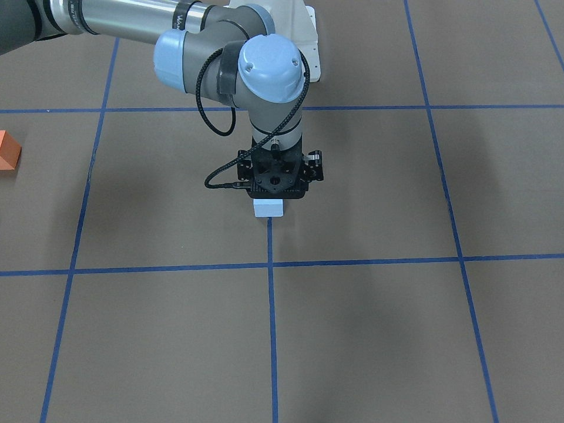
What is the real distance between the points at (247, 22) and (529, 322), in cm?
76.1
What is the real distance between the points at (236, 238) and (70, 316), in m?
0.346
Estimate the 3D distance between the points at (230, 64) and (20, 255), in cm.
62.9
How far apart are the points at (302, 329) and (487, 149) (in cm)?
61.6
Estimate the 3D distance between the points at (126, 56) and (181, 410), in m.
0.858
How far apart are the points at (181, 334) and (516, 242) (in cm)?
72.4
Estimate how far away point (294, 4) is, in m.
0.962
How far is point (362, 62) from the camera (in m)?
1.077
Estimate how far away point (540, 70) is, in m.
1.089
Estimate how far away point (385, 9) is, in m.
1.157
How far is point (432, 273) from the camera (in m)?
0.844
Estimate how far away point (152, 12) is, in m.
0.620
